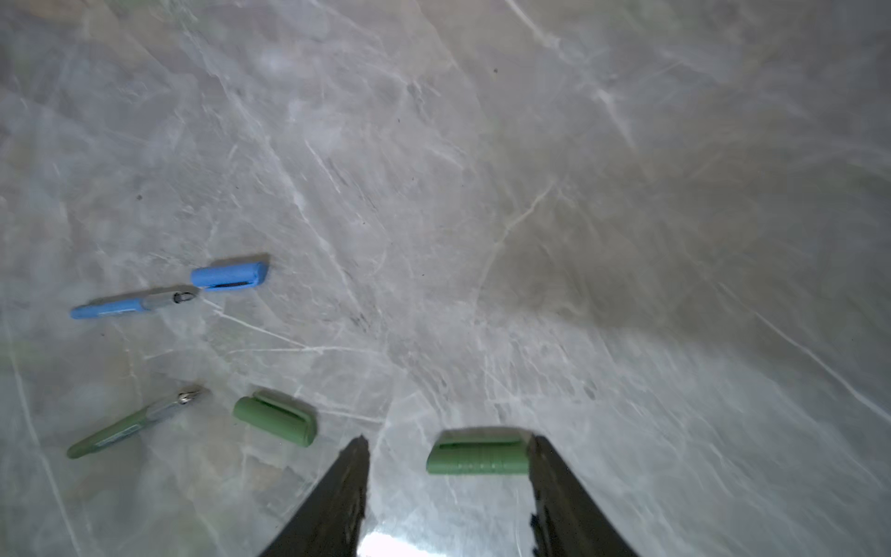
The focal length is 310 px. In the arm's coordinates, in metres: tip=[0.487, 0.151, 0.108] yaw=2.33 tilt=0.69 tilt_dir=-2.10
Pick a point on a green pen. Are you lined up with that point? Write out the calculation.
Green pen: pixel (128, 426)
Going straight down, the gripper lands at: (479, 402)
Offset right in the picture ≈ -0.256 m
Offset up in the picture ≈ -0.026 m
Picture right, in the arm's axes = (cos(yaw), sin(yaw)) = (cos(2.33), sin(2.33)) = (-0.688, 0.725)
Picture up, in the arm's axes = (-sin(yaw), cos(yaw)) = (-0.725, -0.688)
Move = offset right · picture right + offset up · picture up = -0.256 · (-0.688, 0.725) + (-0.026) · (-0.725, -0.688) = (0.195, -0.168) m
Target = tip + move = (0.487, 0.151) + (0.195, -0.168) = (0.682, -0.017) m
Length of the move = √(0.195² + (-0.168)²) = 0.257 m
Lined up (within 0.02 m)? 0.257 ≥ 0.02, so no
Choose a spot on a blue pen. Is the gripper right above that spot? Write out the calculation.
Blue pen: pixel (150, 302)
Going straight down, the gripper lands at: (479, 402)
Offset right in the picture ≈ -0.252 m
Offset up in the picture ≈ 0.058 m
Picture right, in the arm's axes = (cos(yaw), sin(yaw)) = (cos(2.33), sin(2.33)) = (-0.688, 0.725)
Picture up, in the arm's axes = (-sin(yaw), cos(yaw)) = (-0.725, -0.688)
Move = offset right · picture right + offset up · picture up = -0.252 · (-0.688, 0.725) + 0.058 · (-0.725, -0.688) = (0.131, -0.223) m
Target = tip + move = (0.487, 0.151) + (0.131, -0.223) = (0.618, -0.072) m
Length of the move = √(0.131² + (-0.223)²) = 0.259 m
Lined up (within 0.02 m)? 0.259 ≥ 0.02, so no
